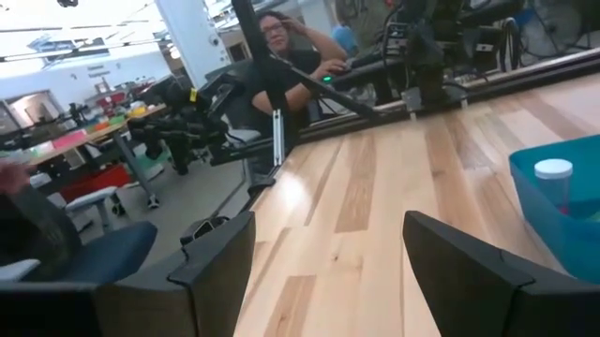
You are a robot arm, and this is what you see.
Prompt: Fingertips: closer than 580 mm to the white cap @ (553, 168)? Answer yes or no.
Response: yes

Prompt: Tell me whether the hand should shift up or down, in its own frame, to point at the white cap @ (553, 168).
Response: down

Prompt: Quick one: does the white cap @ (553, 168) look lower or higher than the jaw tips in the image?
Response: higher

